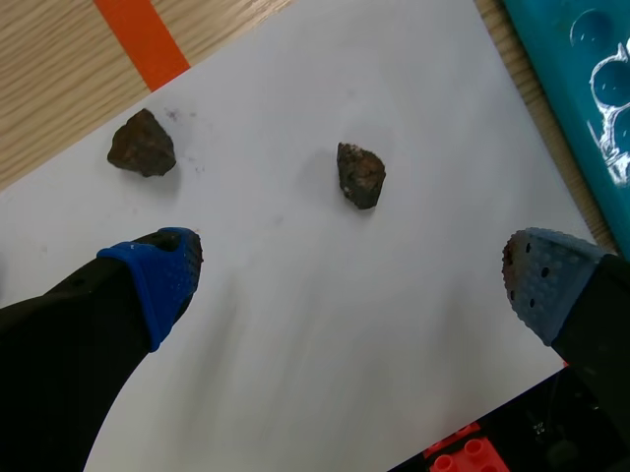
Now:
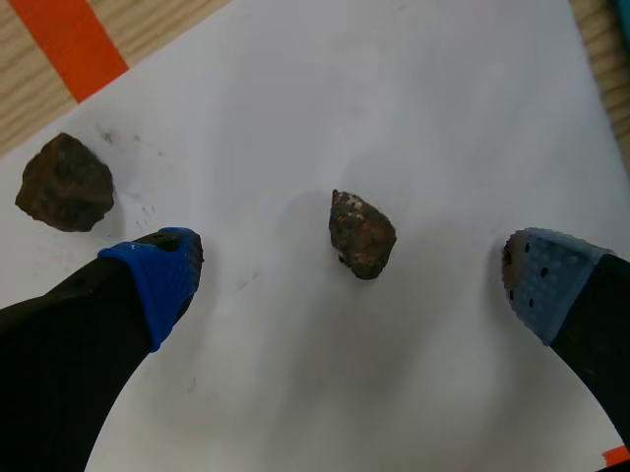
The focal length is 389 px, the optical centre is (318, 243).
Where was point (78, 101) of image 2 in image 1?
[151, 90]
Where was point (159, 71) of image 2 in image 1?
[212, 68]
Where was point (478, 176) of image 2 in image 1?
[438, 133]
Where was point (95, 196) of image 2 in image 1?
[168, 151]
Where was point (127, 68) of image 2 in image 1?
[189, 67]
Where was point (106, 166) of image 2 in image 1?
[169, 137]
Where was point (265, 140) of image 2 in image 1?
[287, 113]
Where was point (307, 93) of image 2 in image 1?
[316, 80]
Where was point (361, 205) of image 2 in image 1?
[359, 149]
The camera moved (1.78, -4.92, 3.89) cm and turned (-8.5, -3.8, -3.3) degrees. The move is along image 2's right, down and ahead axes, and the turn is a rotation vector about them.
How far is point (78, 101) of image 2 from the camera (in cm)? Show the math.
Same point in image 1: (151, 90)
Lens distortion: small
Without the rotation = (151, 90) rotated by (8.5, 3.8, 3.3) degrees = (181, 14)
Disparity in x = 181 - 78 = 103 px
Pixels from centre = 181 - 318 = -137 px
Depth = (focal length * move right - pixels from centre * move ahead) / disparity = (389 * 1.78 - (-137) * 3.89) / 103 = (692.42 - (-532.93)) / 103 = 1225.35 / 103 = 11.9 cm
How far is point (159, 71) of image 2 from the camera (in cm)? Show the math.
Same point in image 1: (212, 68)
Lens distortion: small
Without the rotation = (212, 68) rotated by (8.5, 3.8, 3.3) degrees = (244, -9)
Disparity in x = 244 - 159 = 85 px
Pixels from centre = 244 - 318 = -74 px
Depth = (focal length * move right - pixels from centre * move ahead) / disparity = (389 * 1.78 - (-74) * 3.89) / 85 = (692.42 - (-287.86)) / 85 = 980.28 / 85 = 11.5 cm
